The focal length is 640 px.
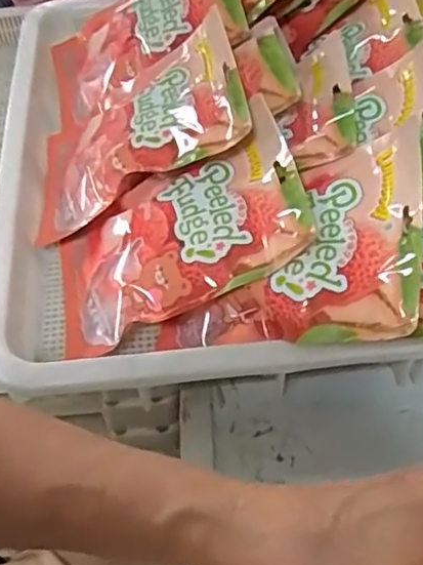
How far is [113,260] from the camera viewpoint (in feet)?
1.685

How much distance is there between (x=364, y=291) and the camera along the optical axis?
400 mm

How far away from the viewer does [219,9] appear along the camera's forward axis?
583mm

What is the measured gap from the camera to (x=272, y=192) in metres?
0.480

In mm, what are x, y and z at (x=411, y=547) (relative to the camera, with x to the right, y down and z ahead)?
(65, 86, 198)

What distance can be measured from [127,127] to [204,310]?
17.8cm

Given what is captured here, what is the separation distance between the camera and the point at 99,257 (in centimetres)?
52.7

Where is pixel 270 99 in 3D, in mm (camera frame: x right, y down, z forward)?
(48, -144, 525)

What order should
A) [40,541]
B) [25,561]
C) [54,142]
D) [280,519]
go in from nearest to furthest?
[280,519] → [40,541] → [25,561] → [54,142]

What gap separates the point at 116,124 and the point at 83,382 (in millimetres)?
243

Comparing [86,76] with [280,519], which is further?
[86,76]

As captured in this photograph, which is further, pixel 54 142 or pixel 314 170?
pixel 54 142

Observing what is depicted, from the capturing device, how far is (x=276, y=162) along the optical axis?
1.600 feet

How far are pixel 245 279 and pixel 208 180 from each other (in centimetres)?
10.0

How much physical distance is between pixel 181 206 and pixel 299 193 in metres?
0.092

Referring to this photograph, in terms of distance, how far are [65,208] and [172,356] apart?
0.655 feet

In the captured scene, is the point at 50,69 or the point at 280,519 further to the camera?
the point at 50,69

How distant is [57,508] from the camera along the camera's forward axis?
246 mm

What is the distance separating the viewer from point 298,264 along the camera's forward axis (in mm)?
433

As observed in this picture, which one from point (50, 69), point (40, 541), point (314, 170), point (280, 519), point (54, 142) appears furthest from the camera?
point (50, 69)

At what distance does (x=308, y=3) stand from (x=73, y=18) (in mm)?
263

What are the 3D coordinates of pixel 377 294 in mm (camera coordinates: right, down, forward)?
(103, 8, 395)

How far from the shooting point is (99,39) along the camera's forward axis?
2.215 ft
